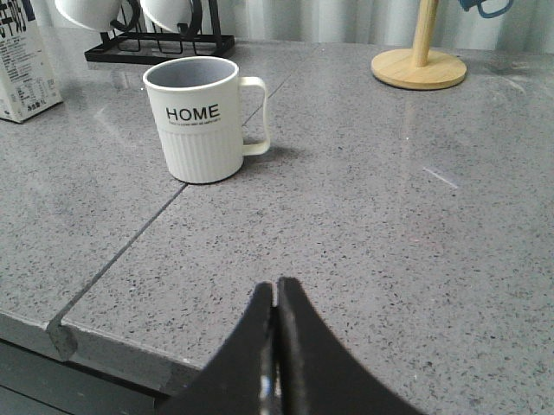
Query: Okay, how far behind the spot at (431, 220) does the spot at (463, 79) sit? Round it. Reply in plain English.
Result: The depth gap between the spot at (431, 220) and the farther spot at (463, 79) is 23 cm.
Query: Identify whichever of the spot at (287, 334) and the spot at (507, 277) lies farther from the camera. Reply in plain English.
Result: Checking the spot at (287, 334) against the spot at (507, 277), the farther from the camera turns out to be the spot at (507, 277).
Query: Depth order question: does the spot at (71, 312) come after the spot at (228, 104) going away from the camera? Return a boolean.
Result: false
